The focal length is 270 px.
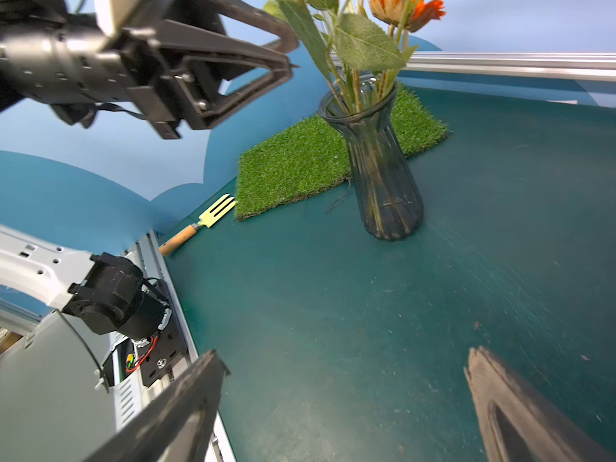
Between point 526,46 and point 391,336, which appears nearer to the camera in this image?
point 391,336

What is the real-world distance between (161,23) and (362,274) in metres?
0.352

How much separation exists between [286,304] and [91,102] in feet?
1.073

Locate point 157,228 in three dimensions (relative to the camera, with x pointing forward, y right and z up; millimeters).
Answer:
(801, -405, 9)

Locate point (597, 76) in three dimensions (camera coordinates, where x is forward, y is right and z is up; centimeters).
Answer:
(36.4, 45.2, 22.4)

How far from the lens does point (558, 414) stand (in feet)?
0.203

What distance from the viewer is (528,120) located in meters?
0.464

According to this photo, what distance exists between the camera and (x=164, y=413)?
74 mm

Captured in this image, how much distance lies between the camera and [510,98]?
52.3 centimetres

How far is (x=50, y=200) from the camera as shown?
666 mm

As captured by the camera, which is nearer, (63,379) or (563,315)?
(563,315)

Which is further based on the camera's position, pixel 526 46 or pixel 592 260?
pixel 526 46

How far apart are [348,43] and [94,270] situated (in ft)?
1.527

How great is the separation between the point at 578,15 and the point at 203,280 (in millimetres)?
766

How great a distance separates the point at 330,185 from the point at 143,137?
476 millimetres

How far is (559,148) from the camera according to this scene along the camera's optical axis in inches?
15.65

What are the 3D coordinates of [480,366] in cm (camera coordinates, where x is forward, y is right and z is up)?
(8.6, 5.7, -4.2)

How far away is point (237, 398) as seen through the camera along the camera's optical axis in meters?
0.389

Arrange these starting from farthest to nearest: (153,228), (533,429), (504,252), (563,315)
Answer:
(153,228) > (504,252) > (563,315) > (533,429)

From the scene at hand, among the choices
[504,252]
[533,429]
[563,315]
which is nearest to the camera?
[533,429]

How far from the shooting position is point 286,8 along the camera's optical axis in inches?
7.95

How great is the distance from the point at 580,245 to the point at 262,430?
44.6cm

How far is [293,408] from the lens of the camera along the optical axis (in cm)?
34.6
